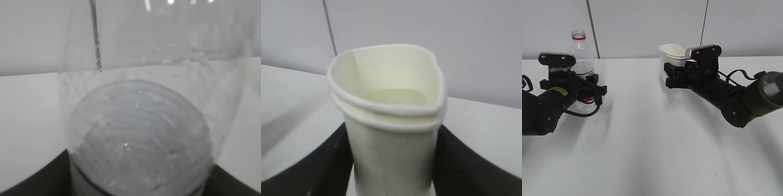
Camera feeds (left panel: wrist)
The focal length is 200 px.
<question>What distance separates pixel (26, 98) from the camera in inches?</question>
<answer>11.6 inches</answer>
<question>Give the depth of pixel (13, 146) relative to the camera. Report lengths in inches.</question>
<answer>8.9 inches</answer>
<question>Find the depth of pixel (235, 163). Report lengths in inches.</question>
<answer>8.2 inches</answer>
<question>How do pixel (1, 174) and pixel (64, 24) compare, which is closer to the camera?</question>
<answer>pixel (1, 174)</answer>
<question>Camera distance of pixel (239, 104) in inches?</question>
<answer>11.1 inches</answer>
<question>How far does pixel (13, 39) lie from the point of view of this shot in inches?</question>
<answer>12.2 inches</answer>
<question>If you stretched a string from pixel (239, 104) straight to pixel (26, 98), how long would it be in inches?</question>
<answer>12.0 inches</answer>
